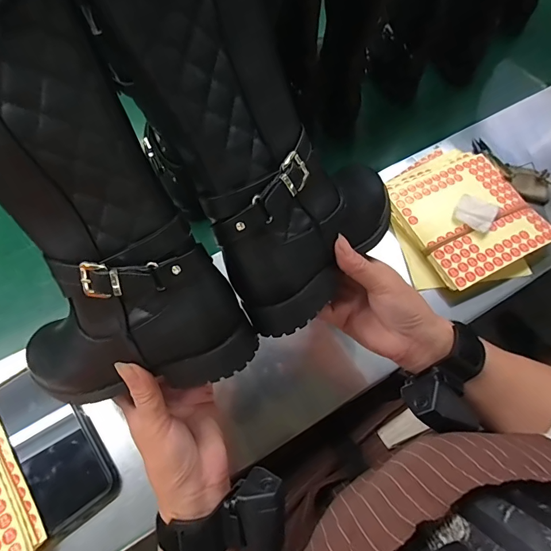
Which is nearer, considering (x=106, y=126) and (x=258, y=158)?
(x=106, y=126)

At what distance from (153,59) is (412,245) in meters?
0.40

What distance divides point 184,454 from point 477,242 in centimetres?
42.4

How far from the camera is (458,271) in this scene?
48.1 cm

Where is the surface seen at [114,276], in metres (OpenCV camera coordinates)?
(-0.102, 0.000, 0.243)

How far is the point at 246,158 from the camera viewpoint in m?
0.26

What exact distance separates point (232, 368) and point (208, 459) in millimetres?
83

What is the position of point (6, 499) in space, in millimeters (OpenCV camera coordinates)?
(-255, 211, 366)

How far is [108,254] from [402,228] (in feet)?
1.28

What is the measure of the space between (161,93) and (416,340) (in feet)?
0.87

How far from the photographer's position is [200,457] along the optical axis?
0.987 ft

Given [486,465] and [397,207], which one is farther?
[397,207]

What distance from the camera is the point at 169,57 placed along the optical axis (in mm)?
213

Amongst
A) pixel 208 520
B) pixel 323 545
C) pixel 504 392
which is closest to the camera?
pixel 323 545

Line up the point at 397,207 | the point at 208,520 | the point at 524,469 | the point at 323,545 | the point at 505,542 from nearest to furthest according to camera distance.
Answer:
1. the point at 505,542
2. the point at 524,469
3. the point at 323,545
4. the point at 208,520
5. the point at 397,207

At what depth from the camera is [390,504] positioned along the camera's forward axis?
0.25 m

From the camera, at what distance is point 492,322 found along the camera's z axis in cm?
128.4

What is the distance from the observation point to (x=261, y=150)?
266 millimetres

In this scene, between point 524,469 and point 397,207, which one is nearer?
point 524,469

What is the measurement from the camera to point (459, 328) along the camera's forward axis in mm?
337

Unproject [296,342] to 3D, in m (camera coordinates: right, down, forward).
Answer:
(0.030, 0.095, 0.550)

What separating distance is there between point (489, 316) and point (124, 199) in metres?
1.34

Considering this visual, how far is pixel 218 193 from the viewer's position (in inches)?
9.88
